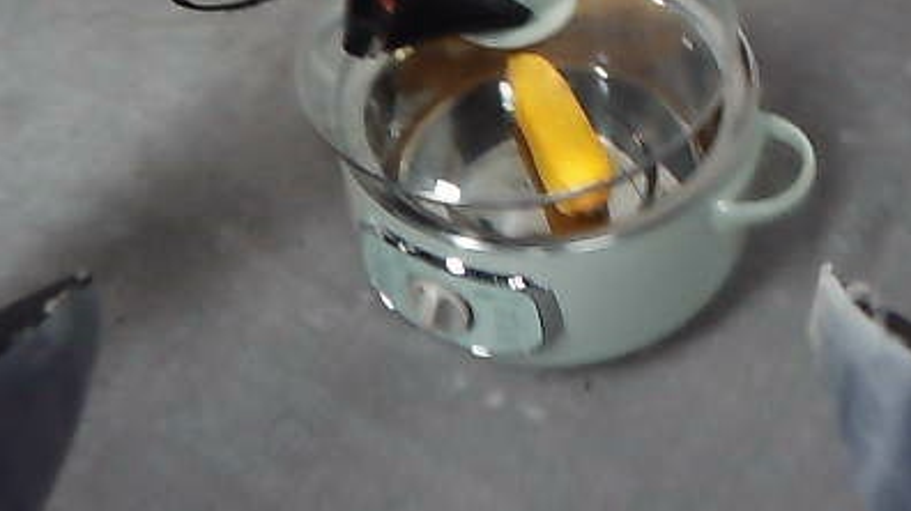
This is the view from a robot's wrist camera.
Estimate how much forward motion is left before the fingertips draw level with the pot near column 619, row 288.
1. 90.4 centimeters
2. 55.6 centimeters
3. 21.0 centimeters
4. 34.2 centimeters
4
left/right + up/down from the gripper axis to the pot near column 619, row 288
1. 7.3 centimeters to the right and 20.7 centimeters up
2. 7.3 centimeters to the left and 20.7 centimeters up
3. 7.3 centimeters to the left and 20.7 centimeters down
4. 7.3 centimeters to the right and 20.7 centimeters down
4
